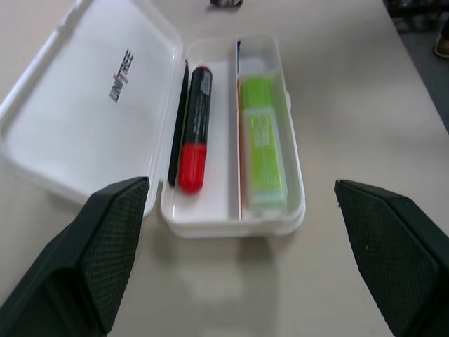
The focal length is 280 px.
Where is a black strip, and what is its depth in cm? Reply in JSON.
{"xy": [183, 101], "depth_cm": 22.1}
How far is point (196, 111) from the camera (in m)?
0.201
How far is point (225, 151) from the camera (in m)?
0.196
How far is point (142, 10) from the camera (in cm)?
22.2
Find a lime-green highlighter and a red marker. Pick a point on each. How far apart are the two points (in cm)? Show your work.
Lime-green highlighter: pixel (264, 182), depth ≈ 16.5 cm
Red marker: pixel (193, 150), depth ≈ 18.1 cm
Gap across the image ≈ 4.8 cm
Depth gap = 18.1 − 16.5 = 1.6 cm
Distance = √(gap across the image² + depth gap²) = √(4.8² + 1.6²) = 5.1 cm
